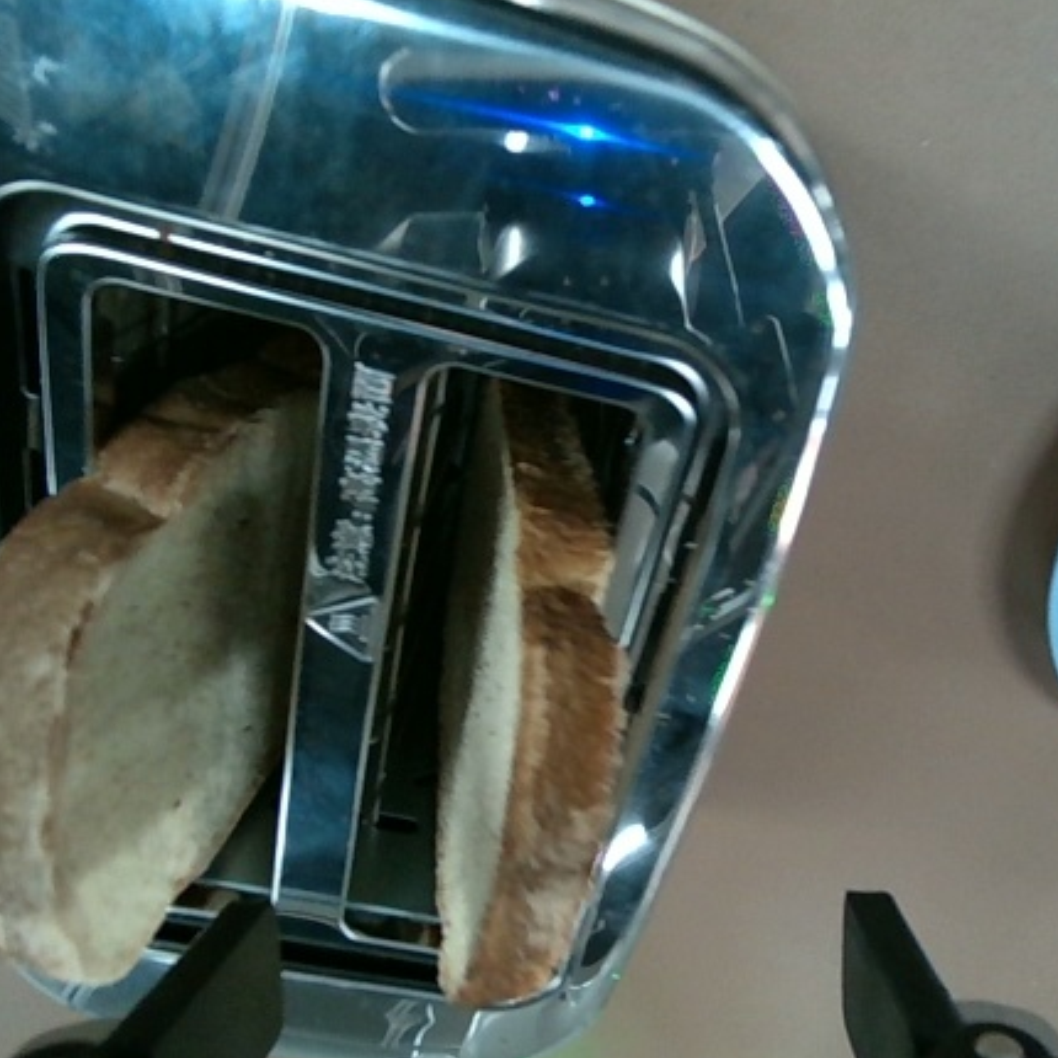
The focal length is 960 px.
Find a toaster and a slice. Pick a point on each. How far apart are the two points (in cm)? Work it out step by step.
Toaster: at (449, 171), depth ≈ 13.2 cm
Slice: at (109, 712), depth ≈ 15.1 cm
Gap in the image plane ≈ 9.8 cm
Depth gap = 15.1 - 13.2 = 1.9 cm
Total distance = sqrt(gap in the image plane^2 + depth gap^2) = sqrt(9.8^2 + 1.9^2) = 10.0 cm
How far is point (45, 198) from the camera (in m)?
0.14
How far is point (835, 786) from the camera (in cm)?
43.3
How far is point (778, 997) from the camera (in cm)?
50.9
